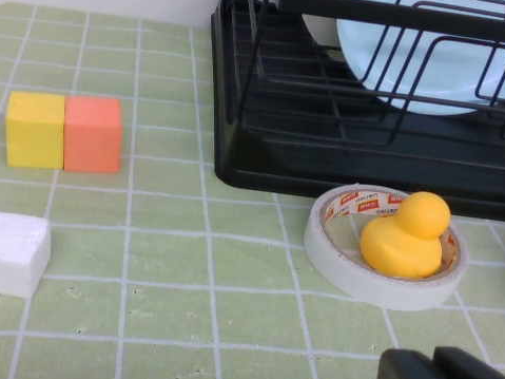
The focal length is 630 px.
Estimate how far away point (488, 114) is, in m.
0.534
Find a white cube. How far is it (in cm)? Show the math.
Pixel: (8, 252)
Opposite edges: (0, 294), (15, 214)
Size in the image = √((15 − 0)² + (294 − 214)²) = 81 px
True size ≈ 4.5 cm
Depth = focal length × true size / size in the image = 630 × 4.5 / 81 = 35.0 cm
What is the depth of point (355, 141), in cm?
44.5
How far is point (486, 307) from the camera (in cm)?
39.2
